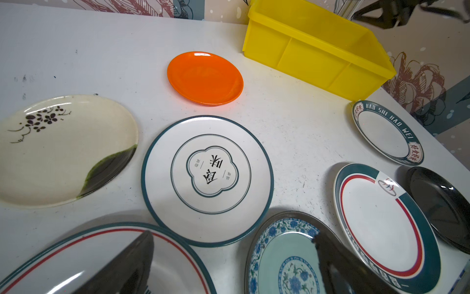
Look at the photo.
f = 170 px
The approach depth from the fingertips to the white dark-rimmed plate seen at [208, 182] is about 125 millimetres.
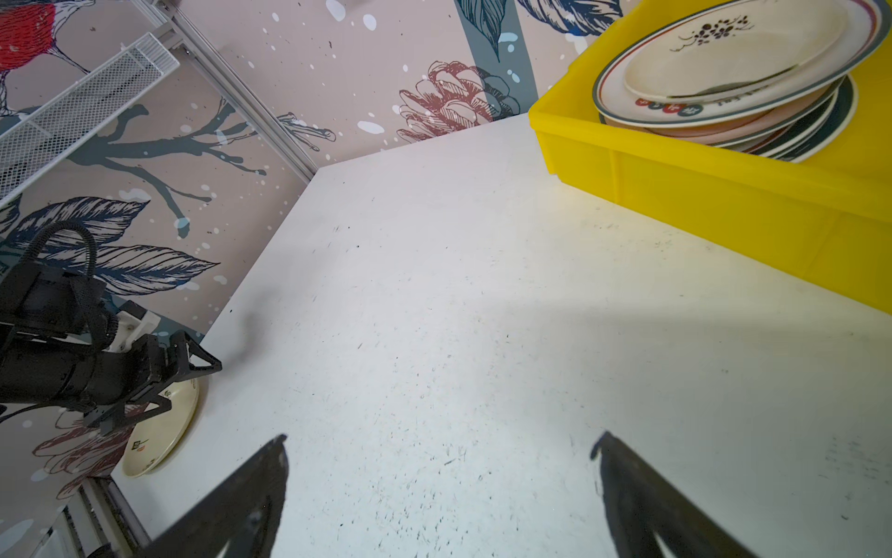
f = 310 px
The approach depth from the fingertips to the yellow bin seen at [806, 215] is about 132 millimetres.
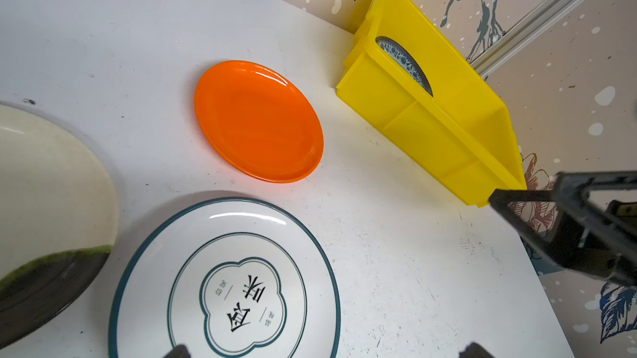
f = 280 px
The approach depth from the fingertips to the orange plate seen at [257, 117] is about 268 millimetres.
